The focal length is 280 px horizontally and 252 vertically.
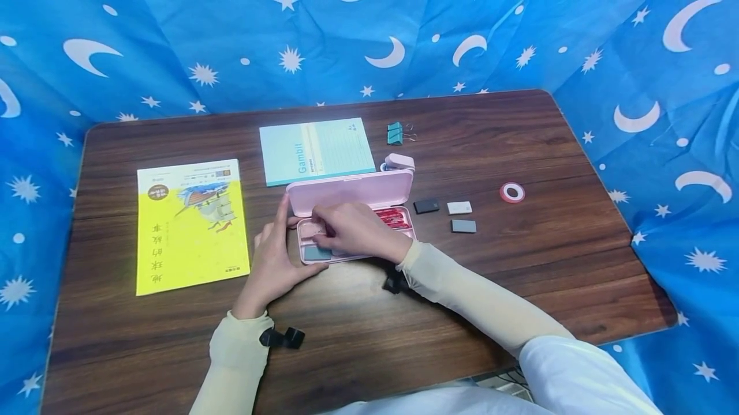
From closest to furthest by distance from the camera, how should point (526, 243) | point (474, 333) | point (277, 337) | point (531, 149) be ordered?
point (277, 337) < point (474, 333) < point (526, 243) < point (531, 149)

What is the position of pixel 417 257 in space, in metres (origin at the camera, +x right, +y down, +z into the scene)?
(0.072, 0.077, 0.383)

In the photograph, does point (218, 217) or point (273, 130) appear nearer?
point (218, 217)

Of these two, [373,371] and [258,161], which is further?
[258,161]

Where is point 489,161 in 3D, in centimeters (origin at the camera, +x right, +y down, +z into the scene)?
(26.1, -10.6, 58.1)

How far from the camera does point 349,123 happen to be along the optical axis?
1.917ft

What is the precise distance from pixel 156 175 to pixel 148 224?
3.95 inches

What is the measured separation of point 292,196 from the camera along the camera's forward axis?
438 mm

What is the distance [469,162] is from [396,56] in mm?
266

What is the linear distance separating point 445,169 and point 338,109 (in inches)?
10.77

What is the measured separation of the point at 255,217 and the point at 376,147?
27.9 cm

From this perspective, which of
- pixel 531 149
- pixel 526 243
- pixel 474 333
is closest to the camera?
pixel 474 333

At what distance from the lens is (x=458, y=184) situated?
545 millimetres

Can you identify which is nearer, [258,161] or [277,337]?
[277,337]

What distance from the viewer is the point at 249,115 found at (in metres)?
0.602

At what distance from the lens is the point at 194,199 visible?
19.26 inches

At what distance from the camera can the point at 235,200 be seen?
493mm

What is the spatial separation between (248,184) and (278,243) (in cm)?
16.9

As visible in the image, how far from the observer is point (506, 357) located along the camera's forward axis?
44.9 cm

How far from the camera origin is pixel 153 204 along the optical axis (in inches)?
18.85

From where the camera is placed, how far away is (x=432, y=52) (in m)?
0.508

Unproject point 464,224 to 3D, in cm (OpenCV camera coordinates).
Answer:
(18.4, 3.6, 51.3)

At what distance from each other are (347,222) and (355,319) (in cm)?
18.3
